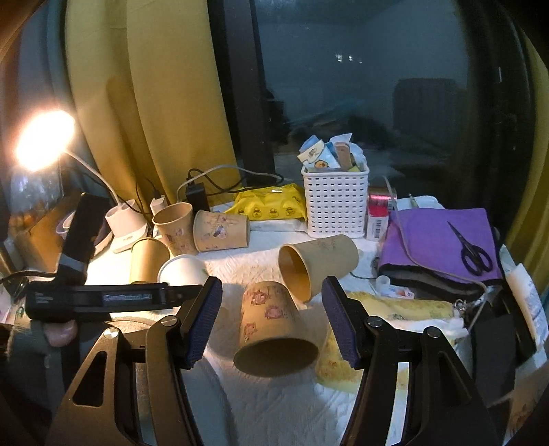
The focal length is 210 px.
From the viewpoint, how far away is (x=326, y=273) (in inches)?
8.64

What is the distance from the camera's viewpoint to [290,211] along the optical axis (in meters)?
0.36

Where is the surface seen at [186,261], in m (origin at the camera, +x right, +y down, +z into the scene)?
(-0.104, 0.045, 0.238)

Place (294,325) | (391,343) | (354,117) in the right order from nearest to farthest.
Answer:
(391,343) → (294,325) → (354,117)

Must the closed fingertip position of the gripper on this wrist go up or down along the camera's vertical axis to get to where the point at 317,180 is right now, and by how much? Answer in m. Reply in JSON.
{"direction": "up", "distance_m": 0.100}

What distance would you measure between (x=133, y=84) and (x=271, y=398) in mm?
514

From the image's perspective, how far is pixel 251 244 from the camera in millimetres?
362

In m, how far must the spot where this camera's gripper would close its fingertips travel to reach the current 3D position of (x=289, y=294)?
0.09

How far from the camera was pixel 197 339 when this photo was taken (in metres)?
0.07

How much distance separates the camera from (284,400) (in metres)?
0.14

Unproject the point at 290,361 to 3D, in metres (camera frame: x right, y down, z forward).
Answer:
(0.017, 0.131, 0.171)

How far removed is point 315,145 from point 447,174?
0.52m

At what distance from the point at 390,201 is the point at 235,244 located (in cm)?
26.3

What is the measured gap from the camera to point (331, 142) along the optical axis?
312 millimetres

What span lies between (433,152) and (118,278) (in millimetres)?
825

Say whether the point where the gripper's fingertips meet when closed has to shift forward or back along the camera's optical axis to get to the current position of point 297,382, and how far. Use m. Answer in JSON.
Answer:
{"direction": "forward", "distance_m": 0.031}

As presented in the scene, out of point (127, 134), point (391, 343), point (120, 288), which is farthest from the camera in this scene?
point (127, 134)

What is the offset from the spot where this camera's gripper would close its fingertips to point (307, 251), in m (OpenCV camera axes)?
(0.036, -0.008, 0.092)

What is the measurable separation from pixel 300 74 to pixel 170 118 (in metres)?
0.27

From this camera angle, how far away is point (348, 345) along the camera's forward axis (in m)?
0.07

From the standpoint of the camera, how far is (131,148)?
0.35 meters

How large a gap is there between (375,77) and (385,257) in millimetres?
396

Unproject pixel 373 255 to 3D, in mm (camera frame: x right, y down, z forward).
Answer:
(153, 46, 291)

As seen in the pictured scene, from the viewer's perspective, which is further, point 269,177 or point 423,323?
point 269,177

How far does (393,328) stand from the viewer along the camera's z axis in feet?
0.22

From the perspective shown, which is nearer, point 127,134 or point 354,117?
point 127,134

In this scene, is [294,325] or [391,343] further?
[294,325]
